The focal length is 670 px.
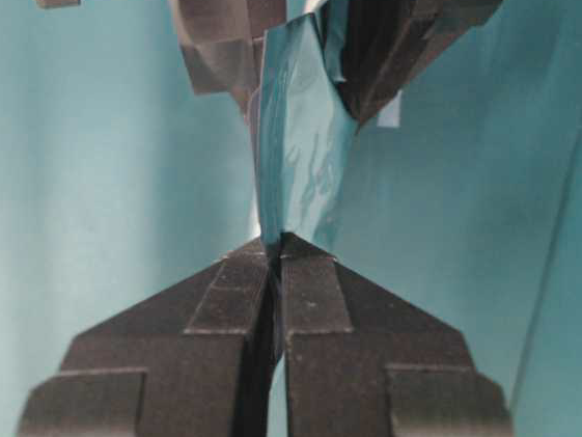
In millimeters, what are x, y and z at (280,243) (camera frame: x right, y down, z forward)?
(-2, 5, 139)

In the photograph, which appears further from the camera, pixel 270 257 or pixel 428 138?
pixel 428 138

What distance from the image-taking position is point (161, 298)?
0.106m

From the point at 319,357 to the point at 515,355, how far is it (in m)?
0.293

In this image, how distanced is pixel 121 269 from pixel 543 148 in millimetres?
199

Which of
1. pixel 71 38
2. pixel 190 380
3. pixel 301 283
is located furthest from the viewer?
pixel 71 38

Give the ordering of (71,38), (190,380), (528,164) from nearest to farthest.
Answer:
(190,380) → (71,38) → (528,164)

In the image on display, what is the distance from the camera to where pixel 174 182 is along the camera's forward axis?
0.297 metres

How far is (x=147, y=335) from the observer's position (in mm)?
90

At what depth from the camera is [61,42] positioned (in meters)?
0.269

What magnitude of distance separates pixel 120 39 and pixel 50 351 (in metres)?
0.156

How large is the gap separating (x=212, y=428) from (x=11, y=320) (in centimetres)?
27.2

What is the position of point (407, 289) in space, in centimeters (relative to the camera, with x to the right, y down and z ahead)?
(5.6, 3.4, 32.7)

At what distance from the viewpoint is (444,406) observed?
0.077 metres

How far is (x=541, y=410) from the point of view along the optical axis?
36.5cm

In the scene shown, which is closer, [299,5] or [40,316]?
[299,5]

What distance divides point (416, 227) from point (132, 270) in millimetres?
134

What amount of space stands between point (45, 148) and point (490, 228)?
203mm

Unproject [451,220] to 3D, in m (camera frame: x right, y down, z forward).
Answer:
(0.075, 0.001, 0.314)

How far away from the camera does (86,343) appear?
3.44 inches

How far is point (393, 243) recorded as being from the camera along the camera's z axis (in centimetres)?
31.7

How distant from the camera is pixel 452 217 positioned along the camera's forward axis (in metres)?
0.313
